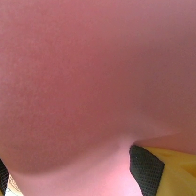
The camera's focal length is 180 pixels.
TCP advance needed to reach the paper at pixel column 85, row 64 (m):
0.006
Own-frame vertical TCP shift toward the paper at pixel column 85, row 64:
up
